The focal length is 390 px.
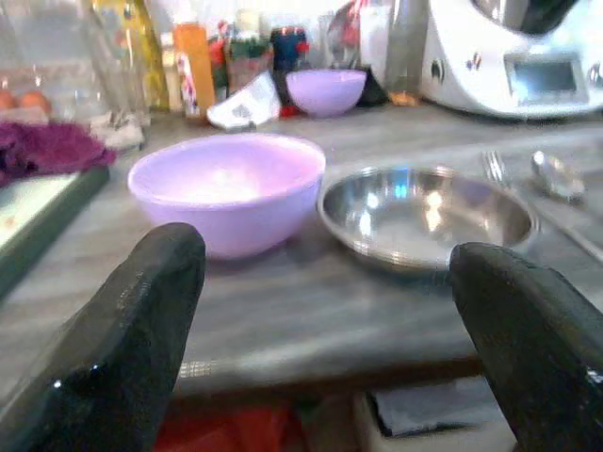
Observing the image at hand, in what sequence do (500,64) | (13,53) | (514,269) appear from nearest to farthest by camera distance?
1. (514,269)
2. (500,64)
3. (13,53)

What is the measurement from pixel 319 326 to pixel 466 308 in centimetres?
14.5

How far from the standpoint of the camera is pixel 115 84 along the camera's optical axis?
0.619m

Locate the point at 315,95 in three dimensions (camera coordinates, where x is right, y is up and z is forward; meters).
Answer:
(0.017, 0.211, 0.624)

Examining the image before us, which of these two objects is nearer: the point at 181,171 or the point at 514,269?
the point at 514,269

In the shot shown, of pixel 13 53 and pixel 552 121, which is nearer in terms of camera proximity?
pixel 552 121

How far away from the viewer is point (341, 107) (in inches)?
25.50

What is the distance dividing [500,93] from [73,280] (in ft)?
1.961

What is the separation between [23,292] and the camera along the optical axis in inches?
10.49

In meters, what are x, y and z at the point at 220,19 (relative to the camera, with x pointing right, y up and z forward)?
(-0.166, 0.401, 0.740)

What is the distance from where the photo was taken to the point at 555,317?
64 millimetres

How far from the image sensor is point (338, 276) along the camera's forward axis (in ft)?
0.880

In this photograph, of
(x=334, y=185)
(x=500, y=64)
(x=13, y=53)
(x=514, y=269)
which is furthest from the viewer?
(x=13, y=53)

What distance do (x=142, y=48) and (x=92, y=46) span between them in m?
0.099

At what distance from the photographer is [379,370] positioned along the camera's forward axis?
22.0 centimetres

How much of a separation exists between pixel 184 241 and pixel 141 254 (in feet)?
0.038

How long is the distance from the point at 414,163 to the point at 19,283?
396mm

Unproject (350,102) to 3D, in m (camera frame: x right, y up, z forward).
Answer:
(0.077, 0.209, 0.649)

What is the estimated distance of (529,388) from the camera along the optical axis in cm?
6.9

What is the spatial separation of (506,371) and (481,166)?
1.335ft

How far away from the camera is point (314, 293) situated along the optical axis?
25.4 centimetres

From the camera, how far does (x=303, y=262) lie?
0.928 feet

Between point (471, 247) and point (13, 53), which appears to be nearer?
point (471, 247)
